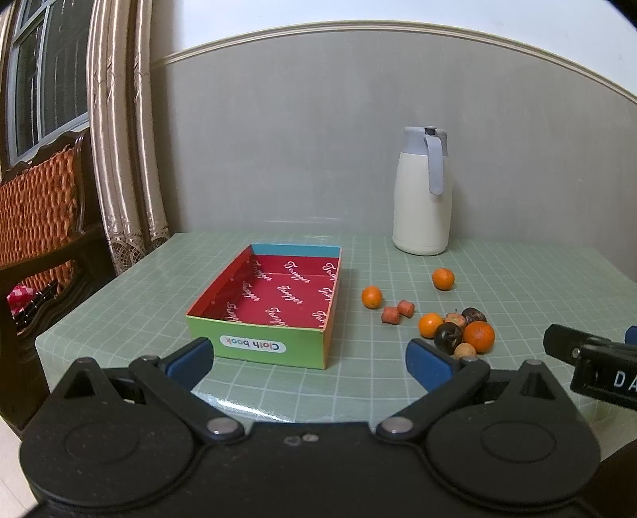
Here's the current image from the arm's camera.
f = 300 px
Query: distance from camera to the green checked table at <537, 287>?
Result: 446 mm
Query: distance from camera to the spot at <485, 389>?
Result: 80 mm
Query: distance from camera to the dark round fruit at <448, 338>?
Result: 319 mm
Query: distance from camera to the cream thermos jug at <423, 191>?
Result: 538 mm
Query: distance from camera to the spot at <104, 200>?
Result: 691 mm
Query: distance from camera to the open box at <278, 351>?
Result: 318 mm
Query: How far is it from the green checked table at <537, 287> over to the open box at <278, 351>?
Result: 485 mm
